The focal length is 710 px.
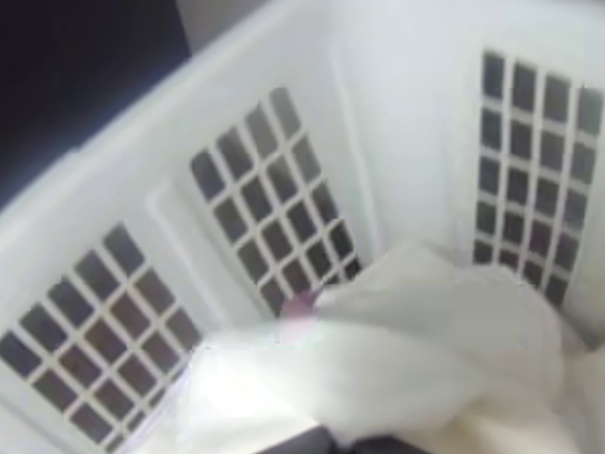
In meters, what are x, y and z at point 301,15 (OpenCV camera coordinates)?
(-0.001, -0.130, 0.422)

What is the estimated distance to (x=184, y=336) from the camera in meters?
0.45

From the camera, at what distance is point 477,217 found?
0.50 meters

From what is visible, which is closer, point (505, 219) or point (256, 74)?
point (256, 74)

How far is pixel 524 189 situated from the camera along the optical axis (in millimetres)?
450

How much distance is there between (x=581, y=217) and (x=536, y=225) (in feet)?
0.13

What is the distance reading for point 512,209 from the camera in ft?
1.54

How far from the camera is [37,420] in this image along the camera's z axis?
0.38m

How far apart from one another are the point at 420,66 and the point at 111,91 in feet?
2.33

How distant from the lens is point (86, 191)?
365 millimetres

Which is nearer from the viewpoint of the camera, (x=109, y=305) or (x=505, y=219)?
(x=109, y=305)

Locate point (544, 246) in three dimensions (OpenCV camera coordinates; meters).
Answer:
(0.167, 0.013, 0.467)

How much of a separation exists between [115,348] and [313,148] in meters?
0.18

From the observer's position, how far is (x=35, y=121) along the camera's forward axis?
3.114 ft

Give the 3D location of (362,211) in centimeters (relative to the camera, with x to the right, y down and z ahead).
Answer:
(4.4, -1.1, 51.6)

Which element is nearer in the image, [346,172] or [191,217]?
[191,217]

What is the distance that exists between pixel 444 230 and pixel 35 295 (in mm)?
300

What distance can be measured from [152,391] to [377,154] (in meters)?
0.22

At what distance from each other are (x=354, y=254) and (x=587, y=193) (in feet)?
0.61

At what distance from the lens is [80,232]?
370 mm

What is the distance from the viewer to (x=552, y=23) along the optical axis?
0.36m
